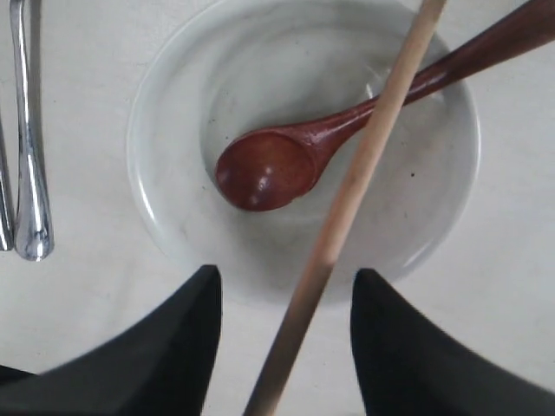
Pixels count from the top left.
Query: Compare pixel 408,392 with the bowl at 160,217: which one is closer to the camera? Tell me briefly.
Result: Going with pixel 408,392.
Query: Compare pixel 202,98 with pixel 486,351: which one is closer to the camera? Tell me briefly.
Result: Going with pixel 202,98.
Query: Compare pixel 267,182 with pixel 378,146: which one is closer to the camera? Tell me briefly.
Result: Going with pixel 378,146.
Query: Compare pixel 376,152 with pixel 16,237: which one is closer to the camera? Tell me briefly.
Result: Going with pixel 376,152.
Query: I need the actual distance from pixel 408,392 to the bowl at 160,217, not the on-screen one. Answer in metres. Round it. Tell me briefly.
Result: approx 0.12 m
